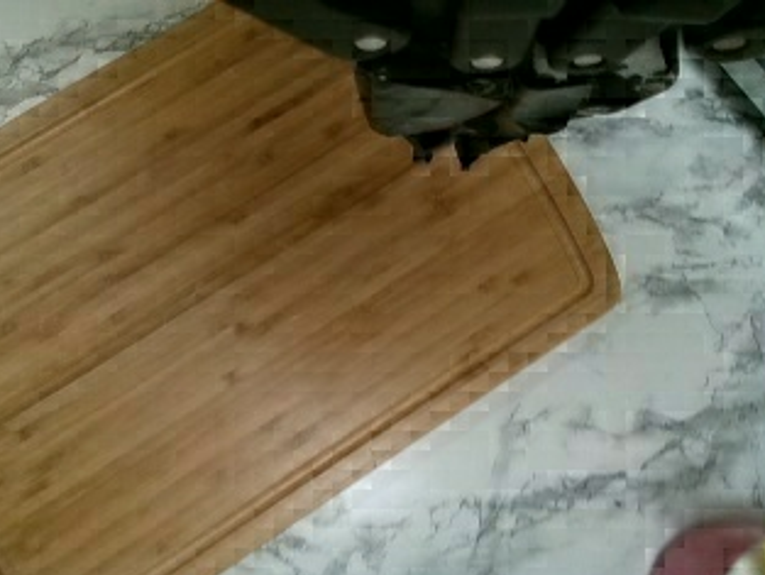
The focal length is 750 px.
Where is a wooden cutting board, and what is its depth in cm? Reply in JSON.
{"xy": [179, 302], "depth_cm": 44.5}
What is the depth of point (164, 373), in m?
0.438
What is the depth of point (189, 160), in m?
0.462
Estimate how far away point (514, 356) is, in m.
0.444
